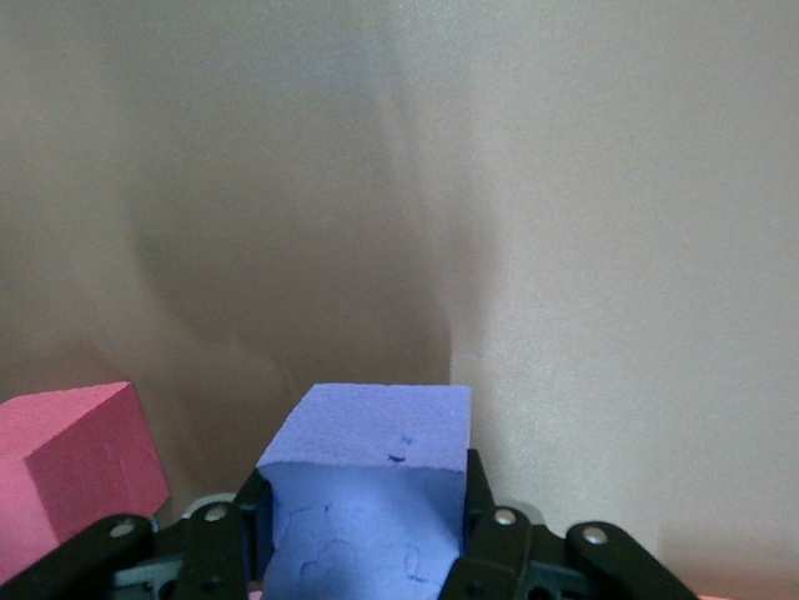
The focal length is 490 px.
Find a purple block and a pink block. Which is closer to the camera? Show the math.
Purple block: pixel (365, 465), depth ~ 12.4 cm
Pink block: pixel (79, 461), depth ~ 18.1 cm
Compare the depths: 12.4 < 18.1
Closer: purple block
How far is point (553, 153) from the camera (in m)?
0.181
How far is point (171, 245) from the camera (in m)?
0.198
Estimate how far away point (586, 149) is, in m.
0.180
